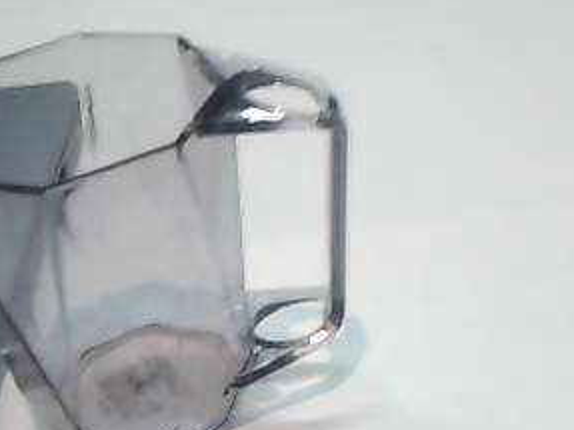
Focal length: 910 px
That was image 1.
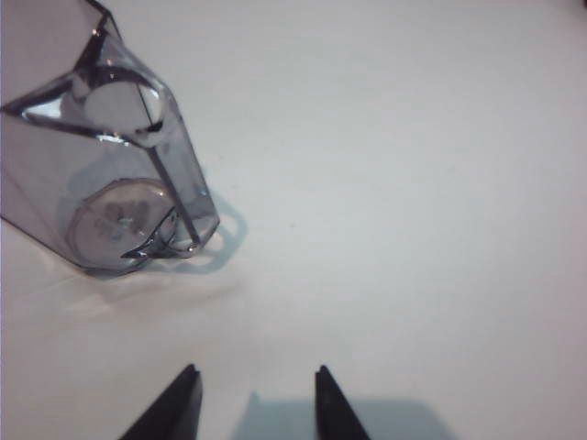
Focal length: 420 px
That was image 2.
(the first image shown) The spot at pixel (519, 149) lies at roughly 0.372 m from the camera.
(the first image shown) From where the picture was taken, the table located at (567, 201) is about 0.339 m away.
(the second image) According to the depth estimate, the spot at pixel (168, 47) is 0.307 m from the camera.
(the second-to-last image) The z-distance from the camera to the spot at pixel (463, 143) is 0.379 m.
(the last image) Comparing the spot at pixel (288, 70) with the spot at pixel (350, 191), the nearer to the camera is the spot at pixel (350, 191).
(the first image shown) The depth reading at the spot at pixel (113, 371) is 0.232 m.
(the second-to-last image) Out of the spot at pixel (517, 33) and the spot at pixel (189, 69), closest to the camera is the spot at pixel (189, 69).
